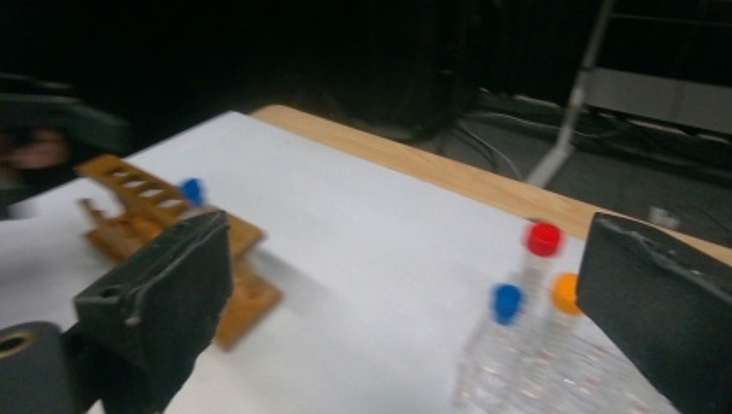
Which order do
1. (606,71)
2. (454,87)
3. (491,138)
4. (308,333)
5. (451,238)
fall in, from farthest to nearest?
(491,138), (454,87), (606,71), (451,238), (308,333)

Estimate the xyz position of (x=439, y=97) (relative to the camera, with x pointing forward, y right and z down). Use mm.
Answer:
(1731, 342, -503)

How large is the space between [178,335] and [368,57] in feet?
5.315

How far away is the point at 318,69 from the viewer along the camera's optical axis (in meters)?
1.646

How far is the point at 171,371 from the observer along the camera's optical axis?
65mm

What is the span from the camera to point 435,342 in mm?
308

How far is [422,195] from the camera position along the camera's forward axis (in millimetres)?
464

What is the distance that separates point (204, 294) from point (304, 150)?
50.2cm

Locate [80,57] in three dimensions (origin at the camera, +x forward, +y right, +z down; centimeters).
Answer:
(82.5, -63.2, -33.0)

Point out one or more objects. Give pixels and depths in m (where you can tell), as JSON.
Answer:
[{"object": "red-capped tube", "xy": [542, 238], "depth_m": 0.218}, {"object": "clear rack", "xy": [553, 370]}]

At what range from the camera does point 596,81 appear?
1458mm

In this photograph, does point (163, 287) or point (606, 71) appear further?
point (606, 71)

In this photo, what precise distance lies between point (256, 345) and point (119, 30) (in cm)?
92.9

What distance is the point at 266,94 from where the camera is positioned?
1488 millimetres

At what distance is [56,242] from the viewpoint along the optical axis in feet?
1.399

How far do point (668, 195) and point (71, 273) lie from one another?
1.767 meters

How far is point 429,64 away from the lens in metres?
1.554

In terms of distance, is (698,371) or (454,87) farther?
(454,87)
